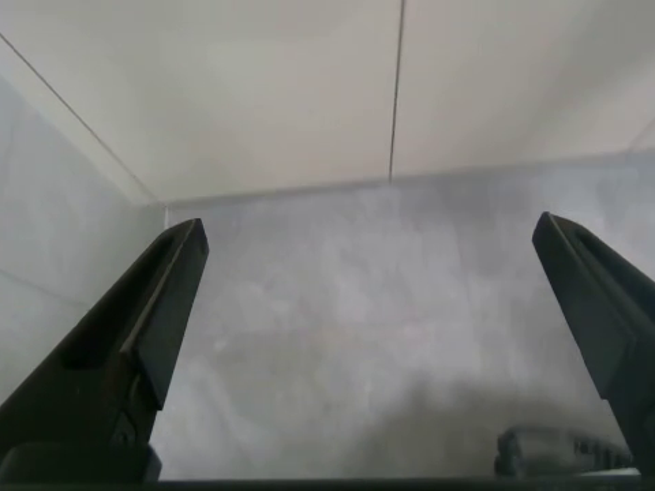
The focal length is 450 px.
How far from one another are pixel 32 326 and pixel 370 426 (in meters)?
0.513

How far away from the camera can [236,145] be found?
24.30 inches

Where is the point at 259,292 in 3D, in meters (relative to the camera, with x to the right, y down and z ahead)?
(-0.121, 0.086, 0.804)

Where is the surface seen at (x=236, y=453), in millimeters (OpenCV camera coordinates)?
(-151, 348, 730)

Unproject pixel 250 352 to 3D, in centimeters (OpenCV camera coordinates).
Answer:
(-13.4, 18.9, 77.5)

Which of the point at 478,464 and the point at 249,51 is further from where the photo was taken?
the point at 478,464

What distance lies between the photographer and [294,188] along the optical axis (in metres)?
0.731

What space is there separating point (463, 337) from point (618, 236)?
0.362m

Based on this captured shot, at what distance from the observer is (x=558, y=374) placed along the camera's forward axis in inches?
28.75

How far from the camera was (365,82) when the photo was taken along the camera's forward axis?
532 millimetres

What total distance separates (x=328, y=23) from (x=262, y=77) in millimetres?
100

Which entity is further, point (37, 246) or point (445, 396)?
point (445, 396)

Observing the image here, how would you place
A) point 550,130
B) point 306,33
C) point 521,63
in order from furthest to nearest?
point 550,130, point 521,63, point 306,33

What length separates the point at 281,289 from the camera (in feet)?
2.634

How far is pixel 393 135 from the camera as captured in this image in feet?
2.072

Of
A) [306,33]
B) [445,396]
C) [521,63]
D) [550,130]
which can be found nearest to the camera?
[306,33]

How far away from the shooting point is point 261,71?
50.4 centimetres

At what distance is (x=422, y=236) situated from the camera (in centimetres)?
81.9

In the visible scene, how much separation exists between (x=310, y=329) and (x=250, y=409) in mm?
170

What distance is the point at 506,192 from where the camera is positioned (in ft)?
2.765

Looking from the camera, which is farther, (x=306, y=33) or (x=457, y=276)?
(x=457, y=276)

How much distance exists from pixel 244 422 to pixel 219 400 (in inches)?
2.31

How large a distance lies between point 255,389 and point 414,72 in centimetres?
56.0
